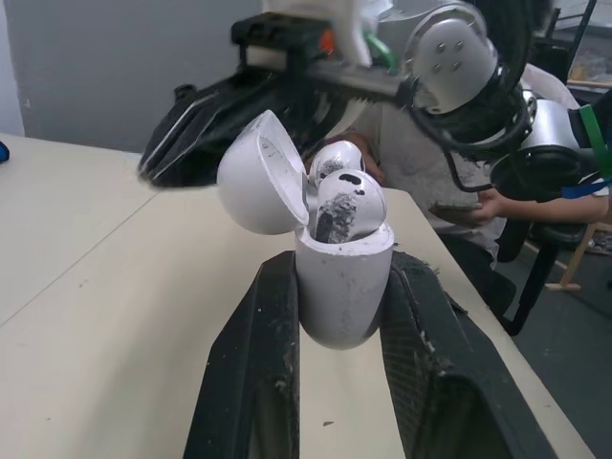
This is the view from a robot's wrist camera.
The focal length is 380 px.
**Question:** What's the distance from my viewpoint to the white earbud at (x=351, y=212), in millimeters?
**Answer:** 71

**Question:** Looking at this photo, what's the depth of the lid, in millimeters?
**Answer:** 73

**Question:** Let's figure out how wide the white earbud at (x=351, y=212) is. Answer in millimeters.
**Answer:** 13

